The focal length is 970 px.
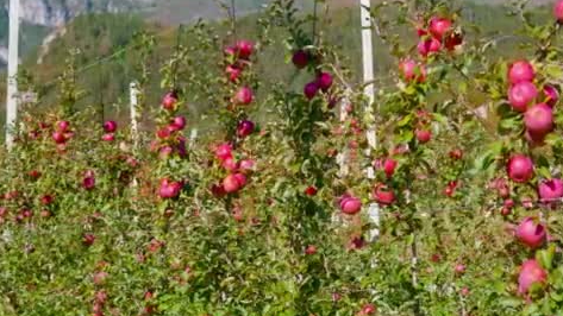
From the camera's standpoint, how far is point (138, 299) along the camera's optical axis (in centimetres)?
551

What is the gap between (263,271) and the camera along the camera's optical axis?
4.11 metres

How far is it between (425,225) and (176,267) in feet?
4.27

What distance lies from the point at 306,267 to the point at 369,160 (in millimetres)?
627

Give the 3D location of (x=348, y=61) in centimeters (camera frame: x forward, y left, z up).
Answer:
(397, -27, 40)

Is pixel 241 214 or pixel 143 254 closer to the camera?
pixel 241 214

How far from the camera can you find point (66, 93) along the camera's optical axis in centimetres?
857

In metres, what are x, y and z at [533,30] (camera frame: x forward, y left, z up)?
(2.54, -0.66, 0.34)

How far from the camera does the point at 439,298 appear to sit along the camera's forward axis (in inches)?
182

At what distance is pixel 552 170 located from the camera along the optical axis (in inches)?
132

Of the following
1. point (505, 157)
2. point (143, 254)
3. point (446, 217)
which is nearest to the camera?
point (505, 157)

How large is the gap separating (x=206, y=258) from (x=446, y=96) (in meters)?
1.26

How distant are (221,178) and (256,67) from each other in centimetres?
66

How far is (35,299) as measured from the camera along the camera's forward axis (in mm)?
6514

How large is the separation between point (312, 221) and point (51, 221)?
15.5ft

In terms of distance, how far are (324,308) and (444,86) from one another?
1.20 m

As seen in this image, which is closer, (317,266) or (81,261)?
(317,266)

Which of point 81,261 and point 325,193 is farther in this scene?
point 81,261

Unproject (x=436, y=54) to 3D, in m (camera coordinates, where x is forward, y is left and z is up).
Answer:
(2.84, -0.45, 0.31)

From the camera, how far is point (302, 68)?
3750 mm

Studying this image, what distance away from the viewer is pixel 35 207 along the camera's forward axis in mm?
8454

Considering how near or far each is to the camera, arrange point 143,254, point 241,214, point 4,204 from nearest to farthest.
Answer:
1. point 241,214
2. point 143,254
3. point 4,204

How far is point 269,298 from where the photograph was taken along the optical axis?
405 cm
